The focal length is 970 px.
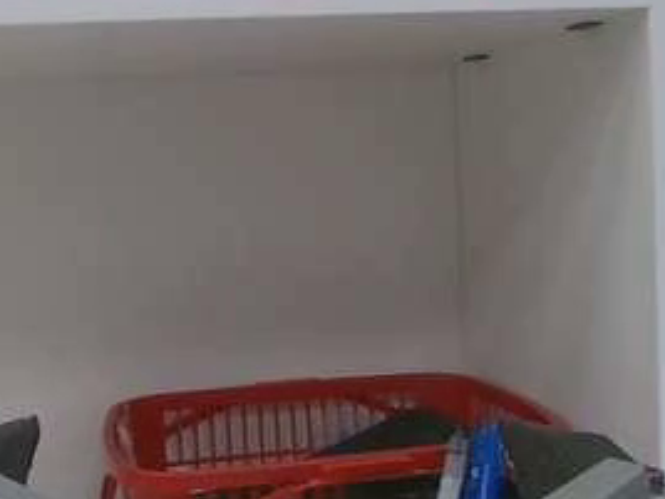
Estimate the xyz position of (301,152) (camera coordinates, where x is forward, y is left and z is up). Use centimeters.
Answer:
(65.8, 2.2, 6.6)

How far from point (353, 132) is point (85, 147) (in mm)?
181

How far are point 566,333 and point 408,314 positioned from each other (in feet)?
0.503

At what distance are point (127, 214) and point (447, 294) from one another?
229 mm

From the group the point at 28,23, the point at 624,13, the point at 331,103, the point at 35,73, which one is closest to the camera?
the point at 28,23

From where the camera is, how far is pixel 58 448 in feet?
2.069

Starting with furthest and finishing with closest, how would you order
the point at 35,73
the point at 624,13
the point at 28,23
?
the point at 35,73
the point at 624,13
the point at 28,23

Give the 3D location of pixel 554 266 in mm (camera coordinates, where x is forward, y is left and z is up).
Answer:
(561, -123, -9)

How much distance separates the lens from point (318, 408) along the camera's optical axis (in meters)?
0.661

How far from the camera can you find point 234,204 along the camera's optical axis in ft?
2.130

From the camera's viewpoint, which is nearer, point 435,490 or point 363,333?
point 435,490

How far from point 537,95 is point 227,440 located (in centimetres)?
29.6

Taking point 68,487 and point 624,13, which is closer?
point 624,13

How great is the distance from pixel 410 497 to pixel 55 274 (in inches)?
10.90

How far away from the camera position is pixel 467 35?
516 mm

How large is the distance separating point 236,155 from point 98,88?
10.2cm

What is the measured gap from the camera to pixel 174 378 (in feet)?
2.123

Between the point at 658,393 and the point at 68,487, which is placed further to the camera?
the point at 68,487

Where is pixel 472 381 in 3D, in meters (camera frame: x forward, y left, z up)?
(0.655, -0.091, -0.086)

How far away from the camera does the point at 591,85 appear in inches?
19.98

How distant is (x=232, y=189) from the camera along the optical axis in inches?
25.52

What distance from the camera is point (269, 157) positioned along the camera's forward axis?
65.3 cm

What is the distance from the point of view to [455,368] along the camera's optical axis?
0.697m
